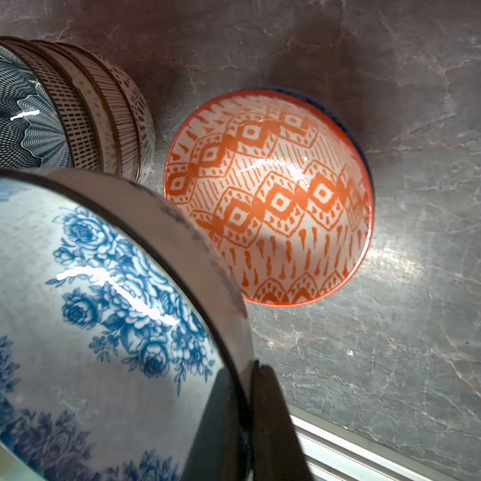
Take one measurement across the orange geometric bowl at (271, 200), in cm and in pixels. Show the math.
Real span ≈ 11.4 cm
Edge pixels: (207, 102), (347, 281)
Span in the image = √((347 − 207)² + (281 − 102)²) = 227 px
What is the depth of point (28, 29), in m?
0.292
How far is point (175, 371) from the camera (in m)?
0.136
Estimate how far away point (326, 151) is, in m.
0.196
